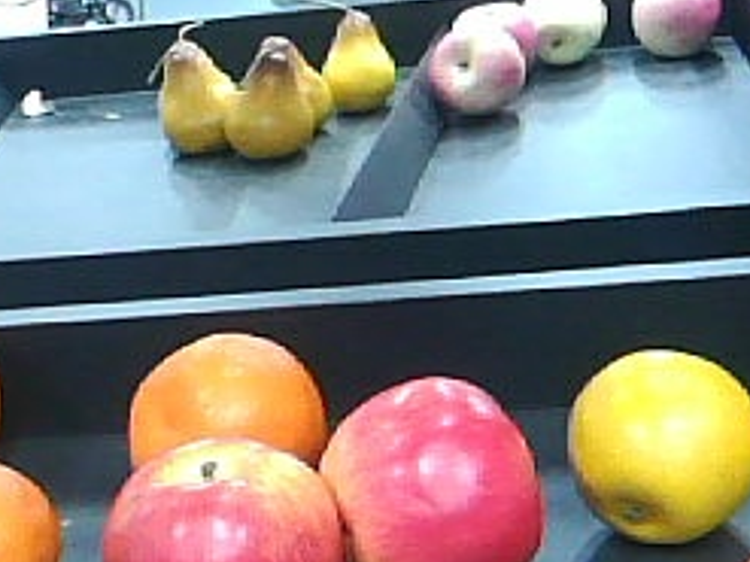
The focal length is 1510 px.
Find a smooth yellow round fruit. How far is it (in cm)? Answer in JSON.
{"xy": [669, 445], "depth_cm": 63.2}
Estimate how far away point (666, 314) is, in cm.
78.4
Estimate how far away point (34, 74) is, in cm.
158.8
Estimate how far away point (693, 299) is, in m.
0.78
